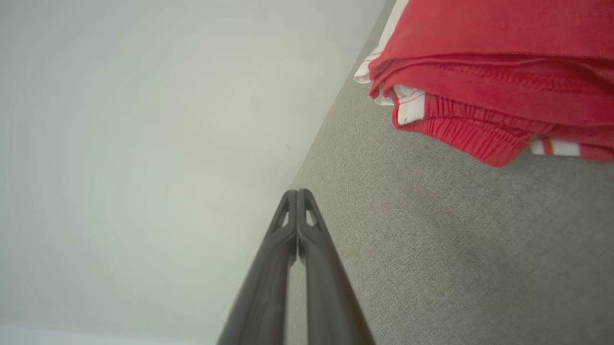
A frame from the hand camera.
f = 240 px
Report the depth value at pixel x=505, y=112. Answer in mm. 112 mm.
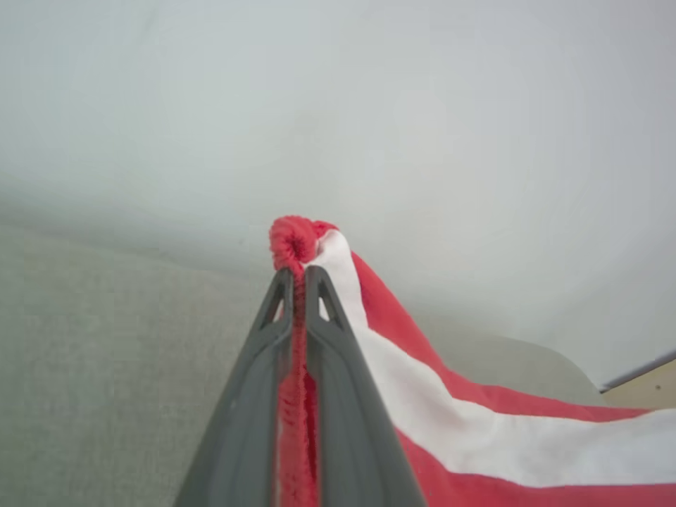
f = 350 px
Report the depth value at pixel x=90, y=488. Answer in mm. 140 mm.
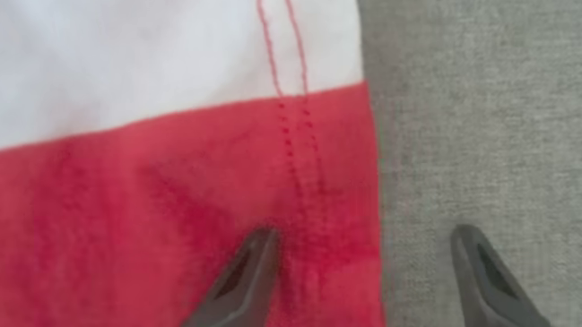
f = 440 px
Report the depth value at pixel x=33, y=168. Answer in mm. 120 mm.
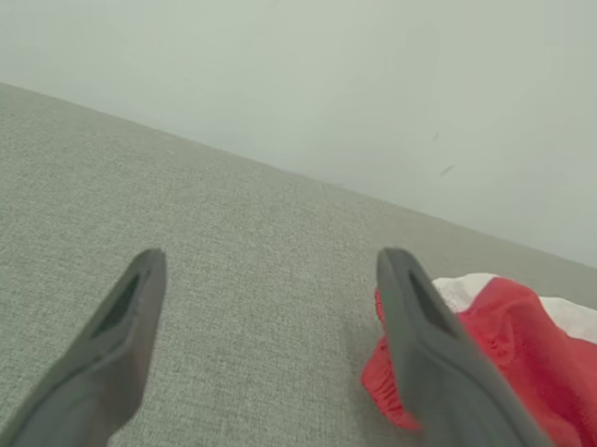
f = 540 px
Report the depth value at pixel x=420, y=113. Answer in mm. 656 mm.
